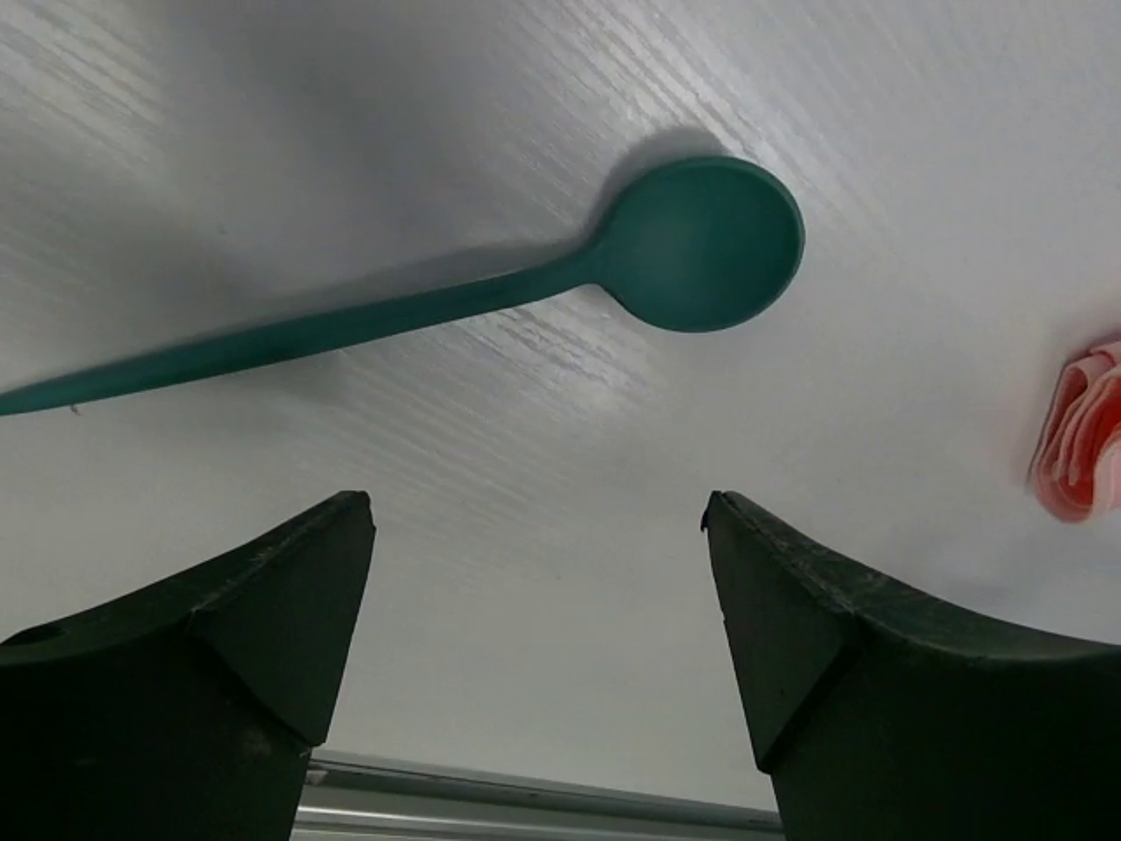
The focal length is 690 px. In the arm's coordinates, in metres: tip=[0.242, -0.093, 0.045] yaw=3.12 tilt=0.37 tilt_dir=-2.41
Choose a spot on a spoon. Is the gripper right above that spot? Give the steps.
Spoon: at (694, 246)
Going straight down, the gripper lands at: (503, 411)
Error right in the picture ≈ 0.045 m
Error up in the picture ≈ 0.043 m
Picture right, in the arm's axes = (cos(yaw), sin(yaw)) = (cos(3.12), sin(3.12)) = (-1.000, 0.022)
Picture up, in the arm's axes = (-sin(yaw), cos(yaw)) = (-0.022, -1.000)
Move = error right · picture right + error up · picture up = 0.045 · (-1.000, 0.022) + 0.043 · (-0.022, -1.000) = (-0.046, -0.042) m
New position = tip + move = (0.242, -0.093) + (-0.046, -0.042) = (0.196, -0.135) m
Length of the move = √((-0.046)² + (-0.042)²) = 0.062 m
Lined up (within 0.02 m)? 0.062 ≥ 0.02, so no
